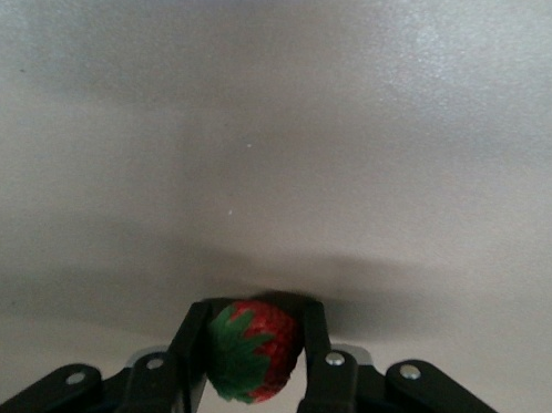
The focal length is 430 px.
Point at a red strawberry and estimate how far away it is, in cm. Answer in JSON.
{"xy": [254, 337], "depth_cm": 13.2}
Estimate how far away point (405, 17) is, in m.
0.117
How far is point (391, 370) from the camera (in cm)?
11.0
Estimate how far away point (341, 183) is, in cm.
13.3
